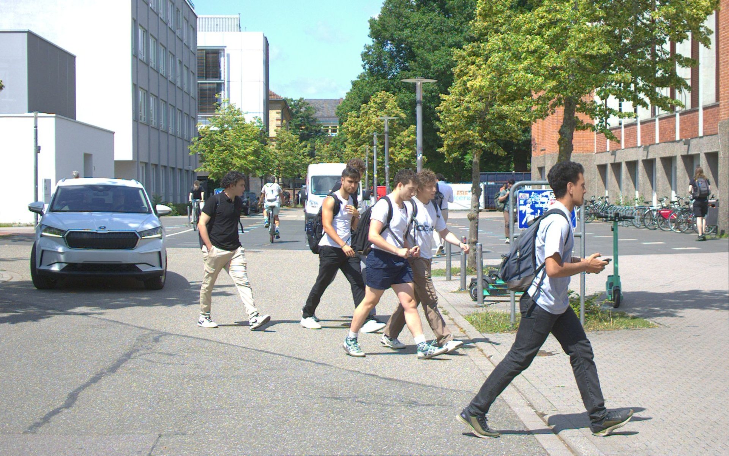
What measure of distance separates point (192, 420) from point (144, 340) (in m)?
4.70

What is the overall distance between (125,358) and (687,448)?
5720 millimetres

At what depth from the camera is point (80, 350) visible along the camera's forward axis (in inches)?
486

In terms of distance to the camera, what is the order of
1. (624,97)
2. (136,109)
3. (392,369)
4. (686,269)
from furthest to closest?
(136,109) > (686,269) > (624,97) > (392,369)

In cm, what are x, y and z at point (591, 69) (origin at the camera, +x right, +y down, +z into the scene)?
(238, -158, 1350)

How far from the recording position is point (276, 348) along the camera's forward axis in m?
12.9

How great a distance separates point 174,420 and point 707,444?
3.51m

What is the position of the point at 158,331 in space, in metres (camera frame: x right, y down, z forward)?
(-2.24, 1.19, 14.33)

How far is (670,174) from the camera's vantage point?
49.8 metres

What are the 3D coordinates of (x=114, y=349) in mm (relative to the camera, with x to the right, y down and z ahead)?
(-2406, 1214, 12669)

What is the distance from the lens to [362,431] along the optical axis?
8607mm

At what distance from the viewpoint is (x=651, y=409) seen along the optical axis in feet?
31.3

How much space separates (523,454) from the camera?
801 cm

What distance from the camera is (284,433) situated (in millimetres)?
8443

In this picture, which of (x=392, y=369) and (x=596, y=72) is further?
(x=596, y=72)

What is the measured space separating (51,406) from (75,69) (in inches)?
2162

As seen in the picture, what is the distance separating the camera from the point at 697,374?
438 inches

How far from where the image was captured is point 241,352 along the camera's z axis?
1257 centimetres

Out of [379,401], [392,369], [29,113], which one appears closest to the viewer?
[379,401]

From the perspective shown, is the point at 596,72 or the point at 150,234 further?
the point at 150,234

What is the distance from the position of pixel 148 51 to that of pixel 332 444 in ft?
222

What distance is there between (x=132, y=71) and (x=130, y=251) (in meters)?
55.0

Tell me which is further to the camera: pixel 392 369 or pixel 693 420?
pixel 392 369
